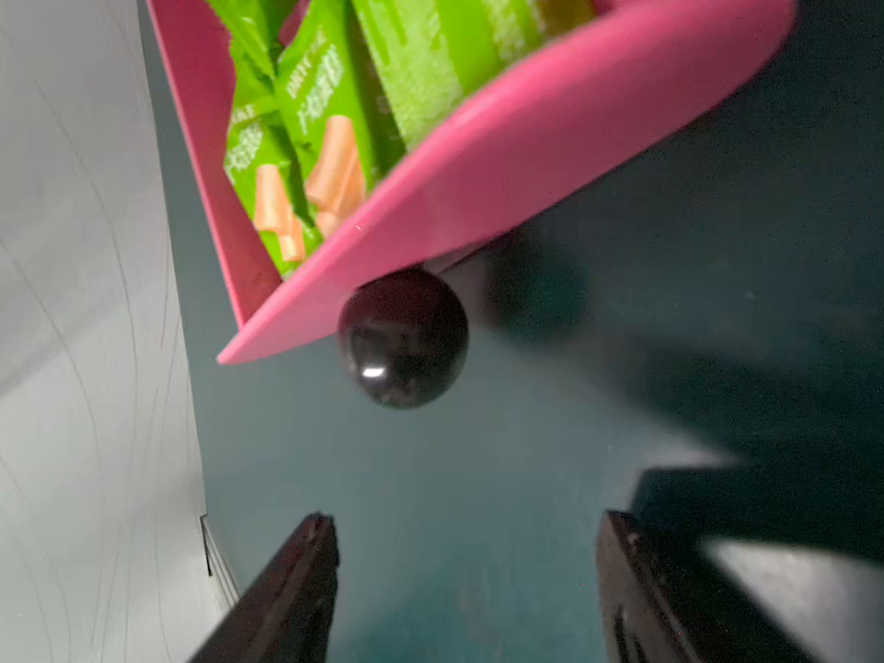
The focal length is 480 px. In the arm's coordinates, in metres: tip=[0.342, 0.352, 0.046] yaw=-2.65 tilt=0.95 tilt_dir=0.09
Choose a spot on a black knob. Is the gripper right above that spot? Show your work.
Black knob: at (404, 326)
Where the gripper would land: (560, 491)
Offset right in the image ≈ -0.010 m
Offset up in the image ≈ 0.041 m
Image right, in the arm's axes = (cos(yaw), sin(yaw)) = (cos(-2.65), sin(-2.65)) = (-0.882, -0.472)
Image up, in the arm's axes = (-sin(yaw), cos(yaw)) = (0.472, -0.882)
Move = offset right × image right + offset up × image up = -0.010 × (-0.882, -0.472) + 0.041 × (0.472, -0.882) = (0.028, -0.031) m
Target = tip + move = (0.342, 0.352) + (0.028, -0.031) = (0.370, 0.321) m
Distance to move = √(0.028² + (-0.031)²) = 0.042 m
Lined up (within 0.02 m)? 0.042 ≥ 0.02, so no
